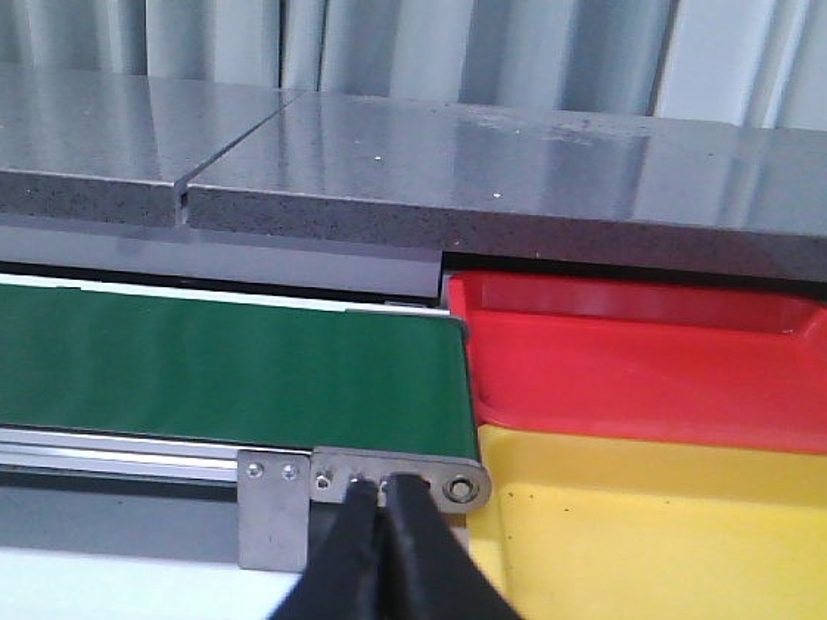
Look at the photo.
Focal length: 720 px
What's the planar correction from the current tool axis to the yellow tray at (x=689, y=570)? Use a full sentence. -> In the tool frame, pointing the fingers straight at the yellow tray at (x=689, y=570) calls for a shift of 148 millimetres to the right and 165 millimetres down.
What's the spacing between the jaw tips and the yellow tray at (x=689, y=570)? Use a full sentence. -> Right now, the yellow tray at (x=689, y=570) is 300 millimetres from the gripper tips.
